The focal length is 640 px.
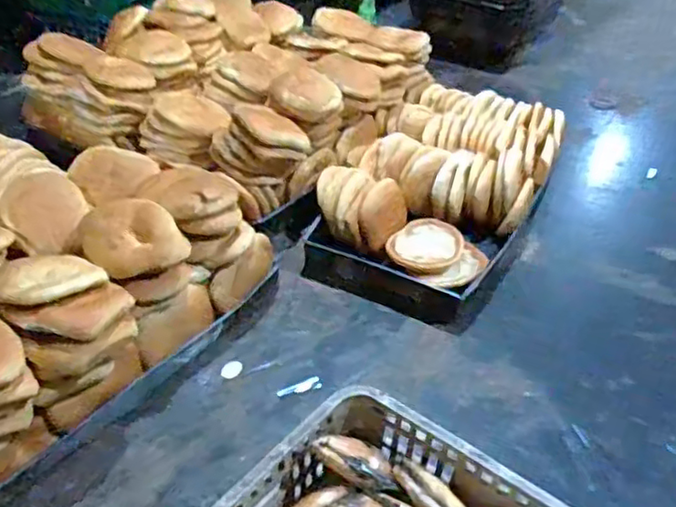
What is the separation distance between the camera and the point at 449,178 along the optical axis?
149.2cm

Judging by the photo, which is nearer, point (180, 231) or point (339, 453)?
point (339, 453)

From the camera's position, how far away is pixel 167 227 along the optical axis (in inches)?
42.23

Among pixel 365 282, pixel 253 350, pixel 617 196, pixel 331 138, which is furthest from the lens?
pixel 617 196

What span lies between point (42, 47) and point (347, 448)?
4.104ft

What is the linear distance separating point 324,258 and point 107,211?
18.54 inches

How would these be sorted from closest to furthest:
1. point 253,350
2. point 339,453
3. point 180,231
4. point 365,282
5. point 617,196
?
point 339,453 < point 180,231 < point 253,350 < point 365,282 < point 617,196

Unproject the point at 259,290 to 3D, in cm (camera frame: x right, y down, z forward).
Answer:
(-15.4, 7.4, 127.4)

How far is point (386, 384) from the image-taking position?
1172mm

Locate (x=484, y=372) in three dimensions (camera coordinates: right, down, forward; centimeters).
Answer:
(28.3, 22.9, 121.2)

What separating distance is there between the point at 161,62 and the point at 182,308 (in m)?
0.809

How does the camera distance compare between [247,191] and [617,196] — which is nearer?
[247,191]

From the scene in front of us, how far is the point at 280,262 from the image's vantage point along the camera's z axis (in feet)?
4.455

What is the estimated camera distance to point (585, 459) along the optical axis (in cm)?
106.9

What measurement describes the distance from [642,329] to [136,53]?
1335mm

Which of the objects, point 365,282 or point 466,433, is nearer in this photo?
point 466,433

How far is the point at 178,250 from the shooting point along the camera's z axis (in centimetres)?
107.1

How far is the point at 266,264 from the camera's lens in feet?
4.102

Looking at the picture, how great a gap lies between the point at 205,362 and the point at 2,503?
388mm

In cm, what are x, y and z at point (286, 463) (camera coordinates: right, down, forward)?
(-7.0, 28.5, 85.3)

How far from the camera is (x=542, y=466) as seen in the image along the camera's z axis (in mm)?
1070

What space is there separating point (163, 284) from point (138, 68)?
0.773 m

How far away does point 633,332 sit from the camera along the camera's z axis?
4.237ft
